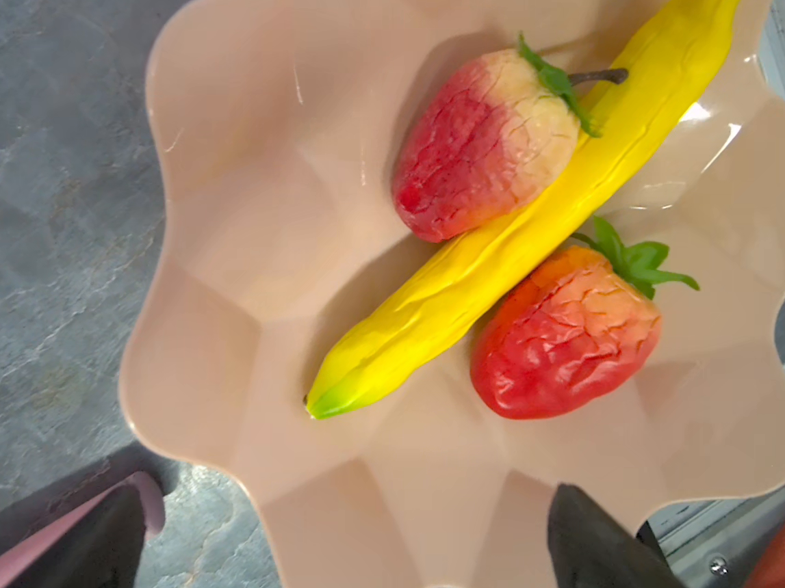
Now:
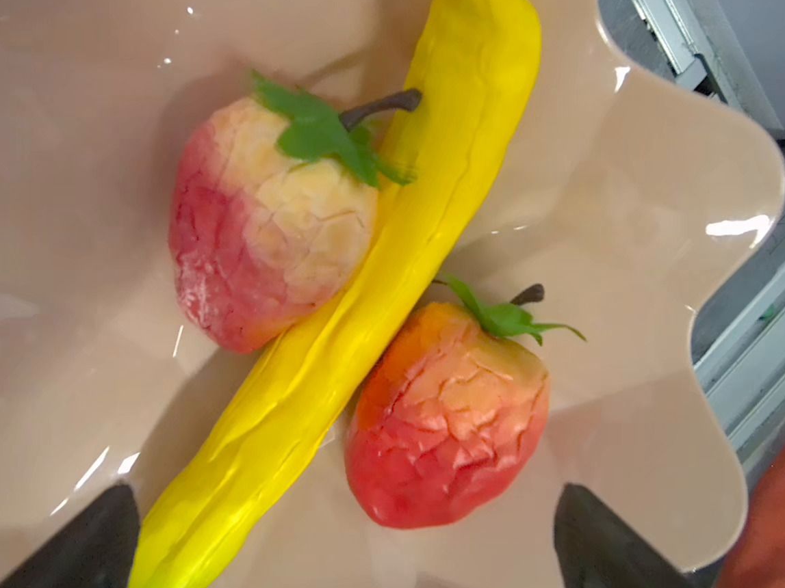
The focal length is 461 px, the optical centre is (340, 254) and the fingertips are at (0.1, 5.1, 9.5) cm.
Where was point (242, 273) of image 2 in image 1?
[490, 158]
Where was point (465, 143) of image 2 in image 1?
[649, 114]
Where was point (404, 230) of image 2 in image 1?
[579, 174]
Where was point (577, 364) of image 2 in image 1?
[680, 321]
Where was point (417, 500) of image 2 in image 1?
[542, 384]
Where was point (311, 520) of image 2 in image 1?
[434, 399]
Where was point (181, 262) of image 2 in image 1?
[421, 157]
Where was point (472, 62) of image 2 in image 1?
[679, 53]
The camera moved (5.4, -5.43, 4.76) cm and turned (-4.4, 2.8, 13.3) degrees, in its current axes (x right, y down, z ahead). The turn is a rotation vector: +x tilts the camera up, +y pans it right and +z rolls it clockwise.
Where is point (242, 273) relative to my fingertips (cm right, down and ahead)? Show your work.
In image 1: (490, 158)
Lens distortion: small
With the camera's turn undone = (490, 158) rotated by (4.4, -2.8, -13.3) degrees = (438, 92)
Disparity in x = 438 − 242 = 196 px
Pixels from centre = 438 − 340 = 98 px
Depth = (focal length × move right − pixels from centre × move ahead) / disparity = (461 × 5.4 − 98 × 4.76) / 196 = (2489.4 − 466.48) / 196 = 2022.92 / 196 = 10.3 cm
Right of the camera = (x − centre x) × depth / focal length = (242 − 340) × 10.3 / 461 = -2.2 cm
Down from the camera = (y − centre y) × depth / focal length = (273 − 254) × 10.3 / 461 = 0.4 cm
Offset = (right, down, depth) − fingertips = (-2.2, 0.4, 10.3) − (0.1, 5.1, 9.5) = (-2.3, -4.7, 0.8) cm
Is that point where the fingertips would close? no
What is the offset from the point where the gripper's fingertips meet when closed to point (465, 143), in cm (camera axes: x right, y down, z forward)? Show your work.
In image 1: (649, 114)
Lens distortion: small
With the camera's turn undone = (649, 114) rotated by (4.4, -2.8, -13.3) degrees = (583, 14)
Disparity in y = 14 − 143 = -129 px
Pixels from centre = 14 − 254 = -240 px
Depth = (focal length × move down − pixels from centre × move ahead) / disparity = (461 × (-5.43) − (-240) × 4.76) / (-129) = (-2503.23 − (-1142.4)) / (-129) = -1360.83 / (-129) = 10.5 cm
Right of the camera ≈ 2.8 cm
Down from the camera ≈ -2.3 cm
Offset = (right, down, depth) − fingertips = (2.8, -2.3, 10.5) − (0.1, 5.1, 9.5) = (2.7, -7.4, 1.0) cm
Is that point where the fingertips would close? no
